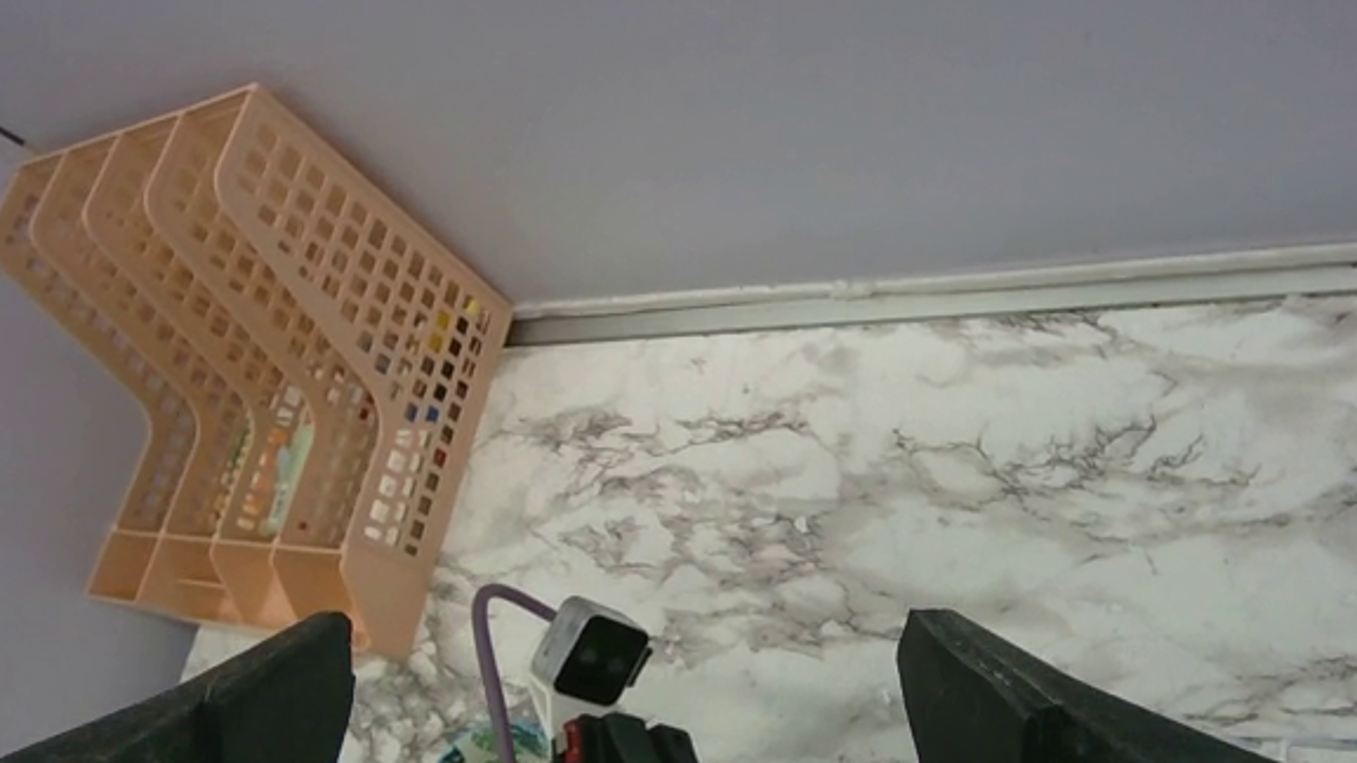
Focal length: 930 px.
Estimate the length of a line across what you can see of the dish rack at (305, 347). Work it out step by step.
True size ~ 39.1 cm
Edge pixels: (33, 298), (473, 431)
Apparent size = sqrt((473 - 33)**2 + (431 - 298)**2) = 460 px
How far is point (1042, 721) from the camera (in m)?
0.097
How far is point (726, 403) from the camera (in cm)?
66.0
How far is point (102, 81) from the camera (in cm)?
64.6
